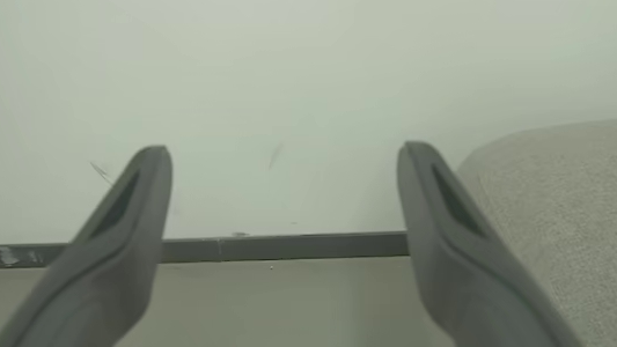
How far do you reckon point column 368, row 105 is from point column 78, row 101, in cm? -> 41.9 cm
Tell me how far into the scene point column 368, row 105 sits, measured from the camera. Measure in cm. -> 80.1 cm
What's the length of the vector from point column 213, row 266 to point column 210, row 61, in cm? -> 35.5 cm
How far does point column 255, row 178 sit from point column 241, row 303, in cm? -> 19.6 cm
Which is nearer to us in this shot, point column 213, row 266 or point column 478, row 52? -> point column 478, row 52
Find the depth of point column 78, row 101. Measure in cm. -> 80.4 cm
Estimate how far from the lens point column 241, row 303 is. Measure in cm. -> 87.1 cm
